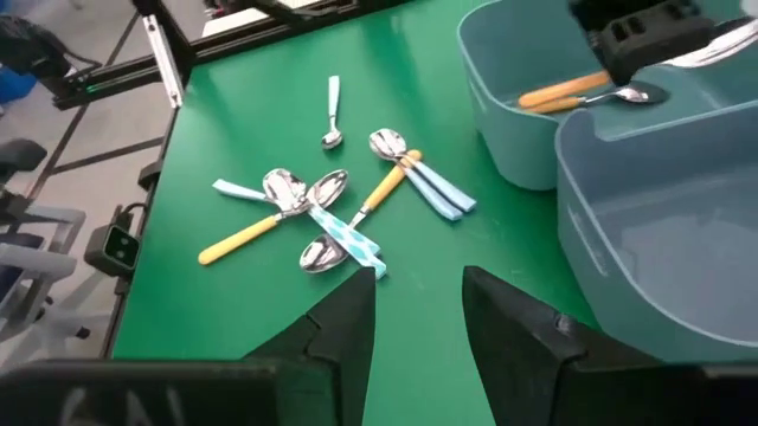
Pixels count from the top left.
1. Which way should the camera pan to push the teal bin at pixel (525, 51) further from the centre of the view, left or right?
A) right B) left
B
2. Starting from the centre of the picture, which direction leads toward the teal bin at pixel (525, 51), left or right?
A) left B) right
B
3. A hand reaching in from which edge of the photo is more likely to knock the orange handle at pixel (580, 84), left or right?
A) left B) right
B
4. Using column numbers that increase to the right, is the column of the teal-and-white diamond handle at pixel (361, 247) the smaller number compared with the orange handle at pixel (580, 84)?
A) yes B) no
A
